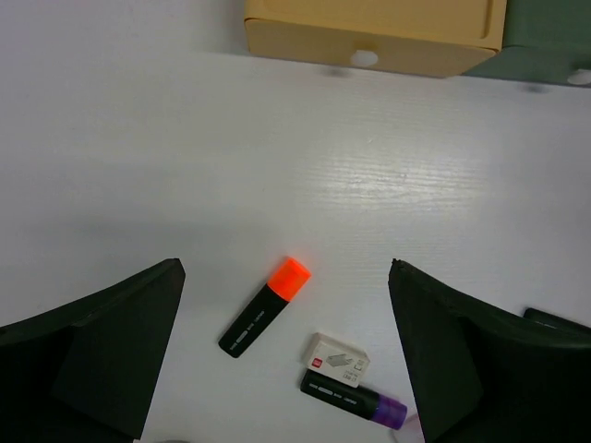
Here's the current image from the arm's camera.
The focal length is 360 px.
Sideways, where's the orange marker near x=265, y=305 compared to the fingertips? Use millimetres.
22 mm left.
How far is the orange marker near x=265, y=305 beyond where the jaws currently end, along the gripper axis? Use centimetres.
Approximately 6.8 cm.
